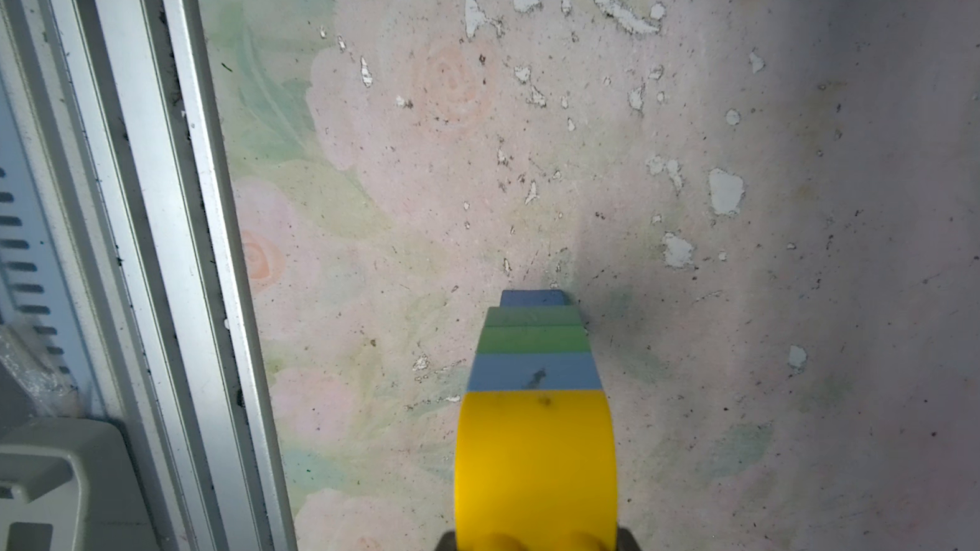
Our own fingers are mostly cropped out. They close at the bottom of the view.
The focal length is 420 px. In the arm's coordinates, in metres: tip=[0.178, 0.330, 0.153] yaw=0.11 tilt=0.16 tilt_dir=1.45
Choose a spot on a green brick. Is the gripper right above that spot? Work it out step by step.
Green brick: at (501, 338)
Where the gripper would land: (527, 548)
Gap right in the picture: about -0.006 m
Gap up in the picture: about 0.032 m
Picture right, in the arm's axes = (cos(yaw), sin(yaw)) = (cos(0.11), sin(0.11)) = (0.994, 0.110)
Picture up, in the arm's axes = (-sin(yaw), cos(yaw)) = (-0.110, 0.994)
Move = gap right * picture right + gap up * picture up = -0.006 * (0.994, 0.110) + 0.032 * (-0.110, 0.994) = (-0.009, 0.031) m
Goal = tip + move = (0.178, 0.330) + (-0.009, 0.031) = (0.169, 0.361) m
Distance to move = sqrt((-0.009)^2 + 0.031^2) = 0.032 m
Lined up (within 0.02 m)? 0.032 >= 0.02, so no
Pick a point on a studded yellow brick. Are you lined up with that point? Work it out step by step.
Studded yellow brick: at (534, 454)
Where the gripper would land: (527, 548)
Gap right in the picture: about 0.002 m
Gap up in the picture: about 0.026 m
Picture right, in the arm's axes = (cos(yaw), sin(yaw)) = (cos(0.11), sin(0.11)) = (0.994, 0.110)
Picture up, in the arm's axes = (-sin(yaw), cos(yaw)) = (-0.110, 0.994)
Move = gap right * picture right + gap up * picture up = 0.002 * (0.994, 0.110) + 0.026 * (-0.110, 0.994) = (-0.001, 0.026) m
Goal = tip + move = (0.178, 0.330) + (-0.001, 0.026) = (0.177, 0.356) m
Distance to move = sqrt((-0.001)^2 + 0.026^2) = 0.026 m
Lined up (within 0.02 m)? 0.026 >= 0.02, so no
